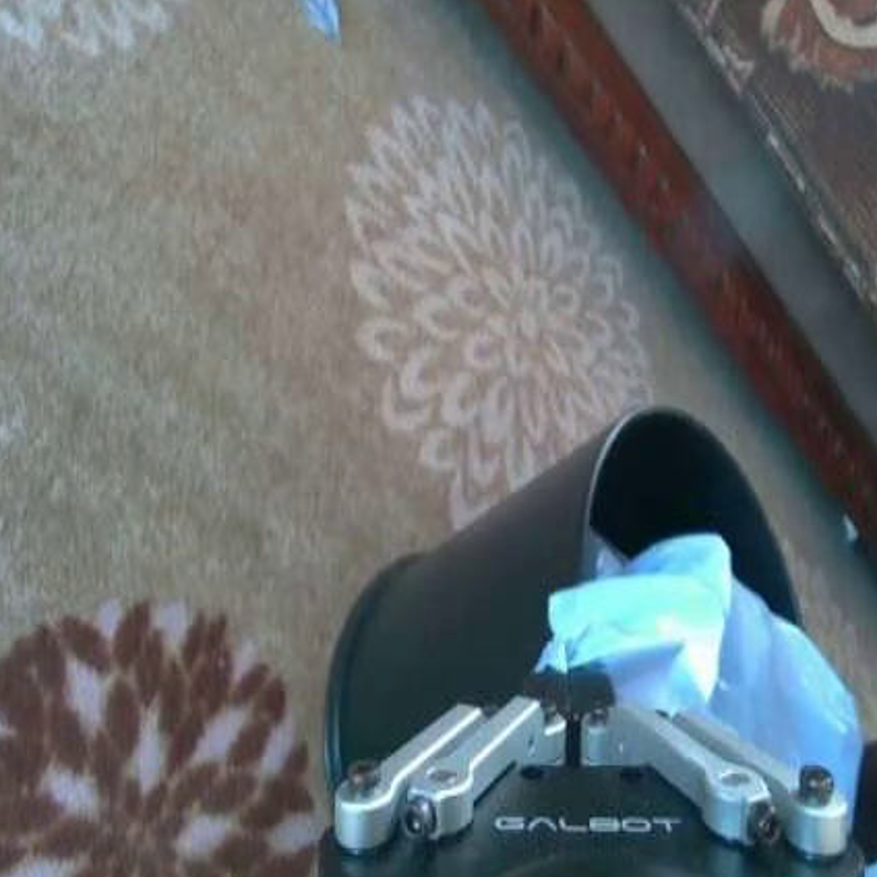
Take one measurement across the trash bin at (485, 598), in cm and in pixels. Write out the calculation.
True span ≈ 31.1 cm
Endpoints: (336, 651), (758, 503)
Span in the image = √((758 - 336)² + (651 - 503)²) = 447 px
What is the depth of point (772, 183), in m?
0.749
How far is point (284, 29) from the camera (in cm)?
62.5
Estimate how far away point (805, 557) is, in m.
1.017
